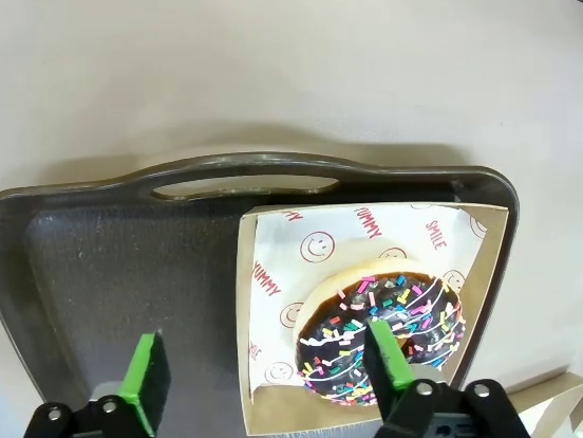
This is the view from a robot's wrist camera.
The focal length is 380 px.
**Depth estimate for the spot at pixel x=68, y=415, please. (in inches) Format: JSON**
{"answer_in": 3.1}

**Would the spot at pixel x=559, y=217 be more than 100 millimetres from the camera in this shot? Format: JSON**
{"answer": true}

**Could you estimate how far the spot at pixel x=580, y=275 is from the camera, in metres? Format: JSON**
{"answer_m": 0.269}

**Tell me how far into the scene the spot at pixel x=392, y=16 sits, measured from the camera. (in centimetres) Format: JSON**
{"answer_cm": 16.5}

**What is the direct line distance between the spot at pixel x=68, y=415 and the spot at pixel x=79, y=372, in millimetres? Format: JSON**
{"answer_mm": 169}

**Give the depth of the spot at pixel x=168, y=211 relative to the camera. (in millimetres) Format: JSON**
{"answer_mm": 183}

